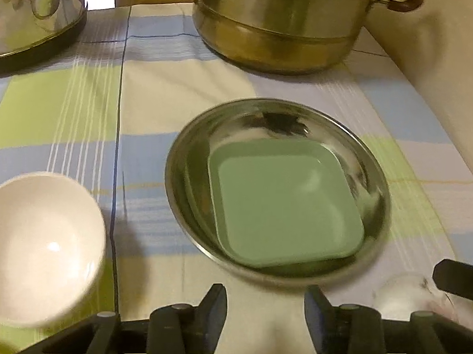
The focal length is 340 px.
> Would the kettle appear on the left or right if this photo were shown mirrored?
Right
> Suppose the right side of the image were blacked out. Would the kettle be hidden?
No
